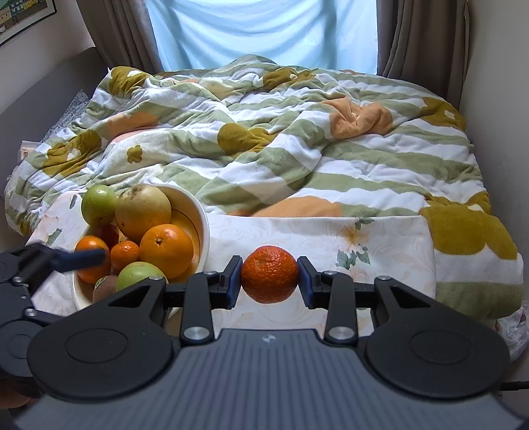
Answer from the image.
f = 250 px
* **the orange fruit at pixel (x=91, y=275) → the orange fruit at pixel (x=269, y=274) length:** 9.0 in
